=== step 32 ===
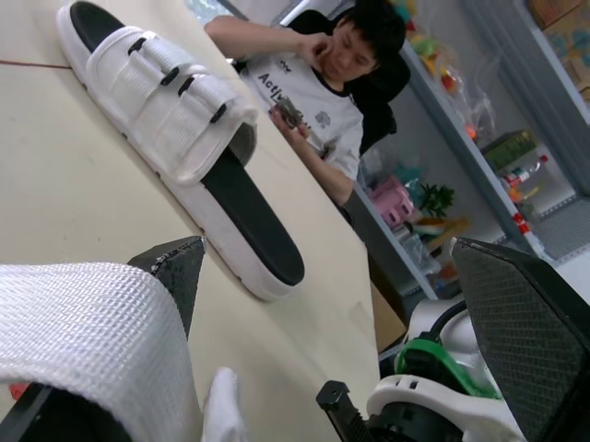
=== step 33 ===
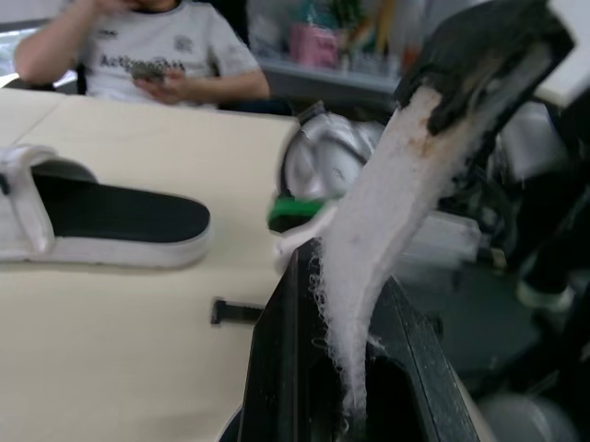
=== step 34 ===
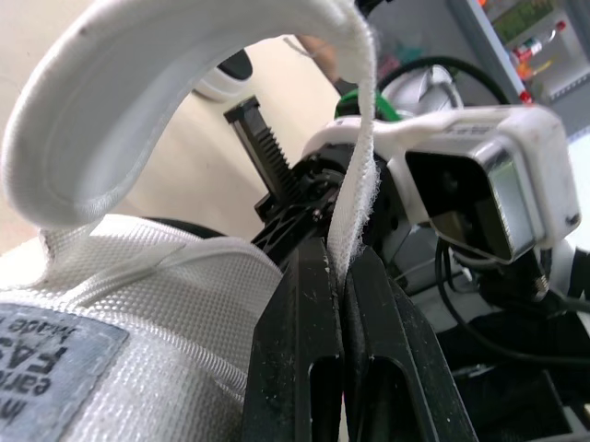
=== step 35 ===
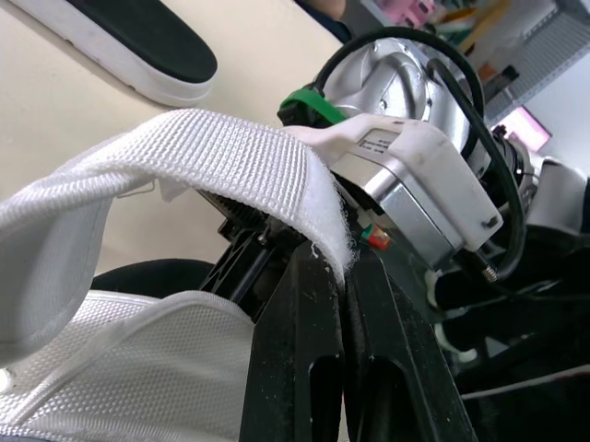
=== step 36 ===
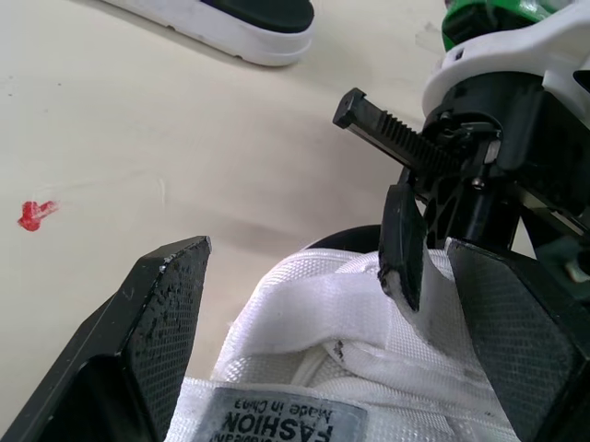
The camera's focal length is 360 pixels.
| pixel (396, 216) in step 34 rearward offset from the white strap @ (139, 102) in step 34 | 3.3in |
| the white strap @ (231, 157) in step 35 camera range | 2.9in |
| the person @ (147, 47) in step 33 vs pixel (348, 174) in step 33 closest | pixel (348, 174) in step 33 |
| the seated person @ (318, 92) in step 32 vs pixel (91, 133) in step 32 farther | the seated person @ (318, 92) in step 32 |
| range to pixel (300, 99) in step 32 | 42.3in |
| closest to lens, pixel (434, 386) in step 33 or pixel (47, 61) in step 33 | pixel (434, 386) in step 33 |
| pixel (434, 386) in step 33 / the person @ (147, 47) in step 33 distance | 44.3in |
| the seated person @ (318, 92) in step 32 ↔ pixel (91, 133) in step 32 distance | 37.6in |
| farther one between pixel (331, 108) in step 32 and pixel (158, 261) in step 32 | pixel (331, 108) in step 32 |
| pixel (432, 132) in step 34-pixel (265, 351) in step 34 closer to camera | pixel (265, 351) in step 34 |
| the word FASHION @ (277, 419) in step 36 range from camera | 3.4in |
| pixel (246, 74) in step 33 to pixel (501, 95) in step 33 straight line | 43.3in |
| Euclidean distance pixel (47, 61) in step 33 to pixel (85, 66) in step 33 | 3.6in |
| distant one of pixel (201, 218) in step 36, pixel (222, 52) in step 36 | pixel (222, 52) in step 36 |
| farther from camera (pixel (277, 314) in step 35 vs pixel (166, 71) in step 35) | pixel (166, 71) in step 35 |
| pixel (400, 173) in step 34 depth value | 5.8in |
